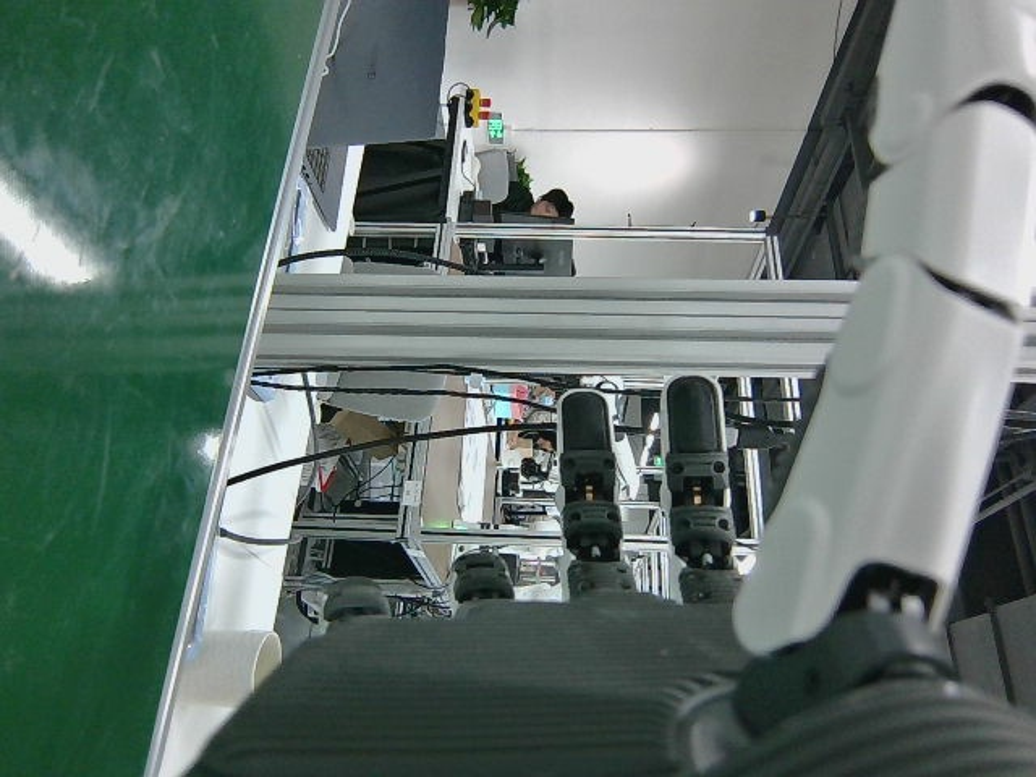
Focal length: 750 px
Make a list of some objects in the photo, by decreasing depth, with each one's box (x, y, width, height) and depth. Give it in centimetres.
gray partition panel: [308, 0, 140, 147]; 116.7 cm
white paper roll: [180, 631, 102, 76]; 82.4 cm
aluminum profile beam: [257, 275, 599, 102]; 49.4 cm

